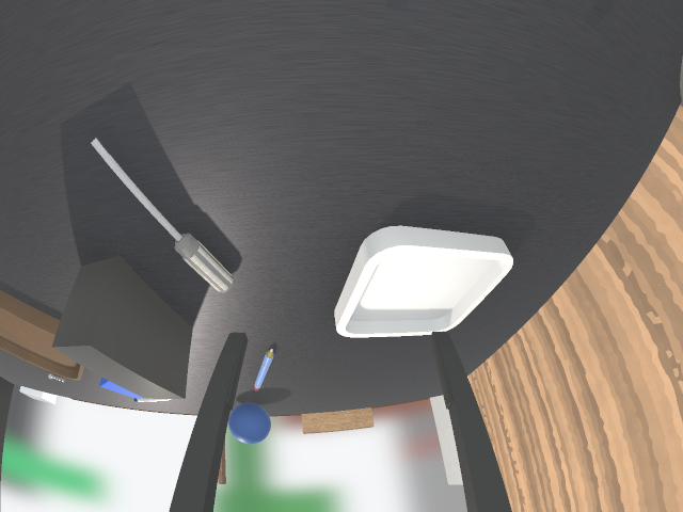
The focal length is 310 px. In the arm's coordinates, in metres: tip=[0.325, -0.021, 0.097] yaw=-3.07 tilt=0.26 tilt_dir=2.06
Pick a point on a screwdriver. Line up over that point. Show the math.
Screwdriver: pixel (184, 241)
Where the gripper would land: (324, 216)
Gap right in the image ~ -0.073 m
Gap up in the image ~ 0.001 m
Image right, in the arm's axes = (cos(yaw), sin(yaw)) = (cos(-3.07), sin(-3.07)) = (-0.997, -0.072)
Image up, in the arm's axes = (-sin(yaw), cos(yaw)) = (0.072, -0.997)
Move = gap right * image right + gap up * image up = -0.073 * (-0.997, -0.072) + 0.001 * (0.072, -0.997) = (0.073, 0.004) m
Goal = tip + move = (0.325, -0.021) + (0.073, 0.004) = (0.398, -0.017) m
Distance to move = sqrt(0.073**2 + 0.004**2) = 0.073 m
Already lined up (within 0.02 m)? 0.073 >= 0.02, so no
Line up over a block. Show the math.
Block: pixel (125, 332)
Where the gripper would land: (324, 216)
Gap right in the image ~ -0.125 m
Gap up in the image ~ -0.037 m
Image right, in the arm's axes = (cos(yaw), sin(yaw)) = (cos(-3.07), sin(-3.07)) = (-0.997, -0.072)
Image up, in the arm's axes = (-sin(yaw), cos(yaw)) = (0.072, -0.997)
Move = gap right * image right + gap up * image up = -0.125 * (-0.997, -0.072) + (-0.037) * (0.072, -0.997) = (0.122, 0.046) m
Goal = tip + move = (0.325, -0.021) + (0.122, 0.046) = (0.447, 0.025) m
Distance to move = sqrt(0.122**2 + 0.046**2) = 0.130 m
Already lined up (within 0.02 m)? 0.130 >= 0.02, so no
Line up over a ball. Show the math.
Ball: pixel (250, 422)
Where the gripper would land: (324, 216)
Gap right in the image ~ -0.124 m
Gap up in the image ~ -0.342 m
Image right, in the arm's axes = (cos(yaw), sin(yaw)) = (cos(-3.07), sin(-3.07)) = (-0.997, -0.072)
Image up, in the arm's axes = (-sin(yaw), cos(yaw)) = (0.072, -0.997)
Move = gap right * image right + gap up * image up = -0.124 * (-0.997, -0.072) + (-0.342) * (0.072, -0.997) = (0.099, 0.350) m
Goal = tip + move = (0.325, -0.021) + (0.099, 0.350) = (0.424, 0.329) m
Distance to move = sqrt(0.099**2 + 0.350**2) = 0.364 m
Already lined up (within 0.02 m)? 0.364 >= 0.02, so no
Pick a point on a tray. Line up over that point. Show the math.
Tray: pixel (418, 281)
Where the gripper would land: (324, 216)
Gap right in the image ~ 0.063 m
Gap up in the image ~ -0.063 m
Image right, in the arm's axes = (cos(yaw), sin(yaw)) = (cos(-3.07), sin(-3.07)) = (-0.997, -0.072)
Image up, in the arm's axes = (-sin(yaw), cos(yaw)) = (0.072, -0.997)
Move = gap right * image right + gap up * image up = 0.063 * (-0.997, -0.072) + (-0.063) * (0.072, -0.997) = (-0.067, 0.058) m
Goal = tip + move = (0.325, -0.021) + (-0.067, 0.058) = (0.258, 0.037) m
Distance to move = sqrt((-0.067)**2 + 0.058**2) = 0.089 m
Already lined up (within 0.02 m)? 0.089 >= 0.02, so no
